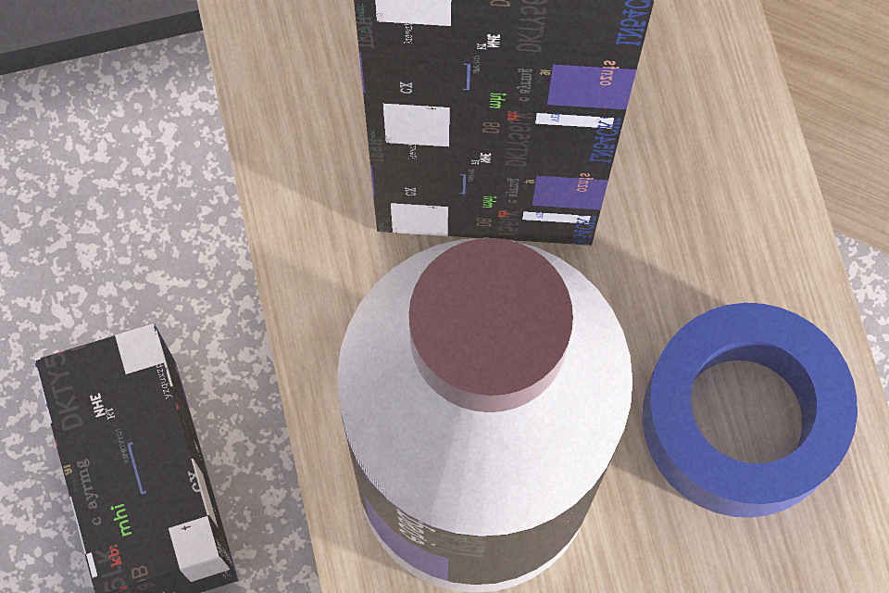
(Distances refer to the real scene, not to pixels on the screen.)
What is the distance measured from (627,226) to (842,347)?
6.6 cm

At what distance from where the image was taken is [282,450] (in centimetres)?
90.3

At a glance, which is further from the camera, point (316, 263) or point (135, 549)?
point (135, 549)

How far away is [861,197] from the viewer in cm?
88.5

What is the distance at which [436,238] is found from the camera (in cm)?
47.9

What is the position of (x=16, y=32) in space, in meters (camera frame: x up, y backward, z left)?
(0.145, -0.969, 0.236)

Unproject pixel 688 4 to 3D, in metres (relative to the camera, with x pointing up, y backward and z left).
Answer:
(0.083, -0.501, -0.069)

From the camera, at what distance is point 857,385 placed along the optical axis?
0.468 m

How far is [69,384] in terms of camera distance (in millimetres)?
836

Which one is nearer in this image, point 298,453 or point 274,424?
point 298,453

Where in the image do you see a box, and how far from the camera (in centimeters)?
[134,467], 82.4 centimeters

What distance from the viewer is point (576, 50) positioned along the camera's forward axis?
363 millimetres

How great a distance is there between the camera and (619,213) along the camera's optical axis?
0.482 meters

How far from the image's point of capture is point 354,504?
0.458 m

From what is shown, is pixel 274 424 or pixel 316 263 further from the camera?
pixel 274 424

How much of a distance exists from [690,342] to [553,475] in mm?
112

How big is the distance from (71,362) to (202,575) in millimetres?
119

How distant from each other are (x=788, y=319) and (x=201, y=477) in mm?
447
